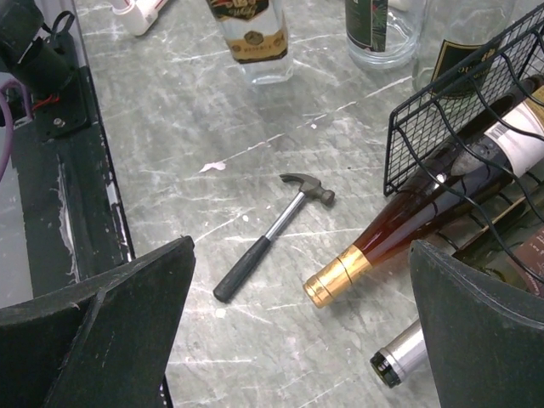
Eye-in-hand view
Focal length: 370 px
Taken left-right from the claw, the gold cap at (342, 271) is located 3.2 cm right.
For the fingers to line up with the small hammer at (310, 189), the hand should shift 0.2 cm right.
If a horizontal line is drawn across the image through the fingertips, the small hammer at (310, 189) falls above it.
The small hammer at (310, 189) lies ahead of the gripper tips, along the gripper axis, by 19.5 cm.
